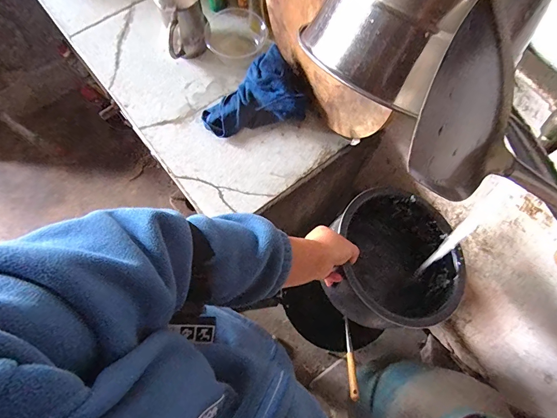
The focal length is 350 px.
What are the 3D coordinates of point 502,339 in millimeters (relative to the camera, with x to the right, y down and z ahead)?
(575, 336, 882)

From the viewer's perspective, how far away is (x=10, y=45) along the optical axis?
1318mm

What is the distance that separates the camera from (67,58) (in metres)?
1.459

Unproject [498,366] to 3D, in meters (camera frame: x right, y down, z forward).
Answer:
(0.635, 0.455, 0.987)

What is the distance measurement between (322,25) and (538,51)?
336 millimetres

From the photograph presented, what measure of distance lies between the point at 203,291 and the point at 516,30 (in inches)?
12.03

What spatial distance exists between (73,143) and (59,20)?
2.863 feet

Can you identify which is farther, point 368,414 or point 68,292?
point 368,414

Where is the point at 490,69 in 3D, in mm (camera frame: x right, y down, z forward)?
(117, -77, 196)

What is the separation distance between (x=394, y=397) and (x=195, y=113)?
790mm

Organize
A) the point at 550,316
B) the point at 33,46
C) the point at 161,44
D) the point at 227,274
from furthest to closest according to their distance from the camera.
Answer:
the point at 33,46, the point at 161,44, the point at 550,316, the point at 227,274

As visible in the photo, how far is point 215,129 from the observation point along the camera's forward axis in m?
0.741

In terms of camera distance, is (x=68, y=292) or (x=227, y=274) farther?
(x=227, y=274)

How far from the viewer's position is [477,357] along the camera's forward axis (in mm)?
1086

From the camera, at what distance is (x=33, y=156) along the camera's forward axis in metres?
1.603

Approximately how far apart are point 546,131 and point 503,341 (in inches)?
28.82

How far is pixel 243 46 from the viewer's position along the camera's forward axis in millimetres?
840

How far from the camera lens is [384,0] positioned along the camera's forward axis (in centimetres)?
21.7

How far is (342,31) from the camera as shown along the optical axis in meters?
0.234

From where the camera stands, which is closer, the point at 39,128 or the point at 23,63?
the point at 23,63

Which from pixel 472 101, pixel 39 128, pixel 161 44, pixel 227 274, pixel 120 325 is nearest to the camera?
pixel 472 101

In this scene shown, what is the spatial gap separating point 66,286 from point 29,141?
69.10 inches

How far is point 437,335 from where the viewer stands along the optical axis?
125.9 cm
